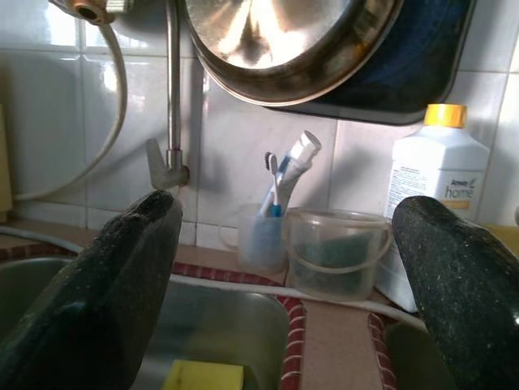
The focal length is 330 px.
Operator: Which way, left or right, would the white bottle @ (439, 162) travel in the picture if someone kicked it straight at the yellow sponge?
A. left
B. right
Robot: A
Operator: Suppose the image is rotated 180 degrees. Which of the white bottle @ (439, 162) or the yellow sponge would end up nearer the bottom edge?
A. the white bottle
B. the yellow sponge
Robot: A
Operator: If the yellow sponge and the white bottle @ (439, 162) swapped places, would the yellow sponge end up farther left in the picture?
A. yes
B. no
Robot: B
